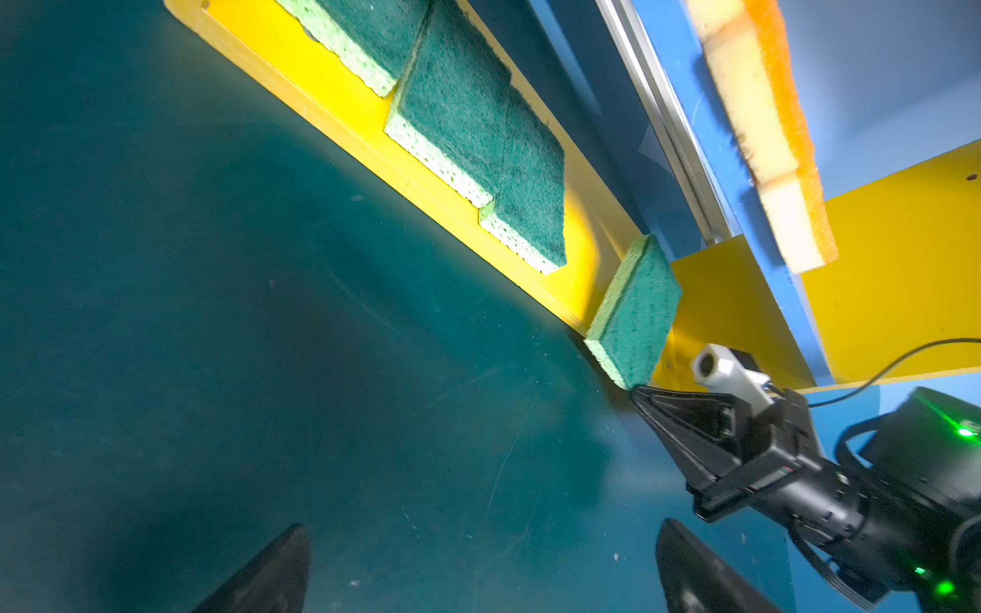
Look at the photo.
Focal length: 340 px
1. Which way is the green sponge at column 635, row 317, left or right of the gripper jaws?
My answer: right.
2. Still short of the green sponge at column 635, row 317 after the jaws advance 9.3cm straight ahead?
Yes.
